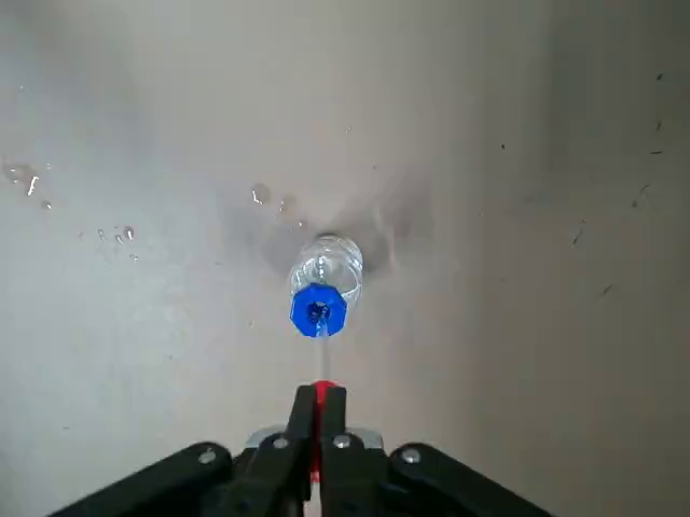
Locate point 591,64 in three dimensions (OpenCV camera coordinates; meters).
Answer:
(0.184, -0.147, 0.310)

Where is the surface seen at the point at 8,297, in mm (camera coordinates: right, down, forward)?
(-323, 36, 395)

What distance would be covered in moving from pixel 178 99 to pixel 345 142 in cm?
13.9

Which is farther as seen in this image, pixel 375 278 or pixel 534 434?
pixel 534 434

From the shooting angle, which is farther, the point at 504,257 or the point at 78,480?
the point at 78,480

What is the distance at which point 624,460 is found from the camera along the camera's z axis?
0.404 meters

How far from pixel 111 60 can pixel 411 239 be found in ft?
0.925

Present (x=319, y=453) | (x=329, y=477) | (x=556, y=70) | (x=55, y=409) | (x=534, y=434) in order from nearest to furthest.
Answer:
(x=329, y=477), (x=319, y=453), (x=556, y=70), (x=534, y=434), (x=55, y=409)

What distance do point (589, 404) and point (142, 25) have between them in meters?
0.505

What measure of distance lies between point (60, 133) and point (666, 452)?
0.624 metres

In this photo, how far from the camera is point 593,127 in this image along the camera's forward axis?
32.2 centimetres

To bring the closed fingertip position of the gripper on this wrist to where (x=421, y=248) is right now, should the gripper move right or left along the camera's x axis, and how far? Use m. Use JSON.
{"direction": "right", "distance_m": 0.072}

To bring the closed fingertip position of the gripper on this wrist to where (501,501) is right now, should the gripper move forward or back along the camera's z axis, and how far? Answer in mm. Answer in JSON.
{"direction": "back", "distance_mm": 71}

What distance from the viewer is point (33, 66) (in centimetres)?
33.5

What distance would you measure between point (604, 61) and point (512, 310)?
20.7 cm

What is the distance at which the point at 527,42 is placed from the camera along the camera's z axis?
0.309m

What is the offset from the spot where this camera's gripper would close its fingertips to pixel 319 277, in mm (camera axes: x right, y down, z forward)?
(-9, -43, 123)

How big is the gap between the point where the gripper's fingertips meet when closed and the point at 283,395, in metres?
0.268

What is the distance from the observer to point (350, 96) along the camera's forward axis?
0.326 meters

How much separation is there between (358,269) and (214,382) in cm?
19.6

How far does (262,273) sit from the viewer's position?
372mm

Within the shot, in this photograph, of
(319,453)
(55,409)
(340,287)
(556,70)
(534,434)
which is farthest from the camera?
(55,409)

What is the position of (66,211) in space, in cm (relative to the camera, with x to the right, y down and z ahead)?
(-24.9, -4.3, 36.7)

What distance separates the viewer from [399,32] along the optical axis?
0.312 m

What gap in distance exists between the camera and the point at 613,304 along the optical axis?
361 millimetres

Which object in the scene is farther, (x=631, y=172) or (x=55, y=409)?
(x=55, y=409)

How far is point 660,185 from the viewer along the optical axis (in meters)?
0.332
